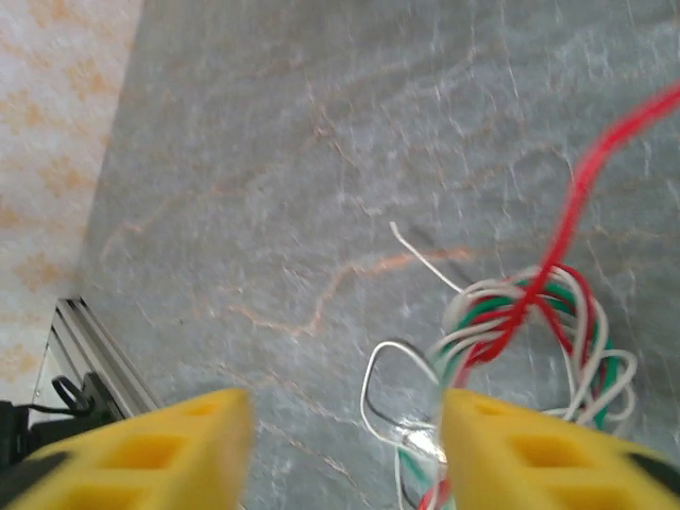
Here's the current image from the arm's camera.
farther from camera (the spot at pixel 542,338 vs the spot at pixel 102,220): spot at pixel 102,220
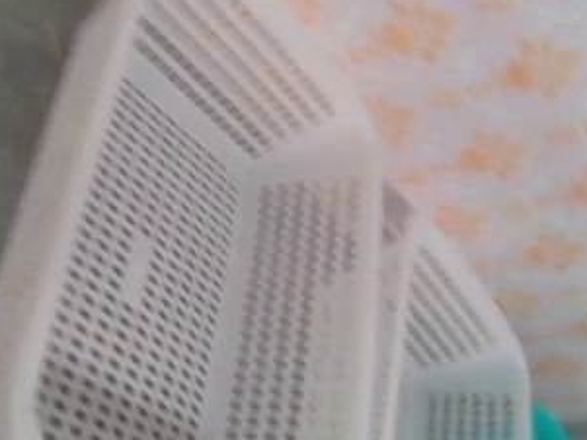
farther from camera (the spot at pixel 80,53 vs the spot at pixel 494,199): spot at pixel 494,199
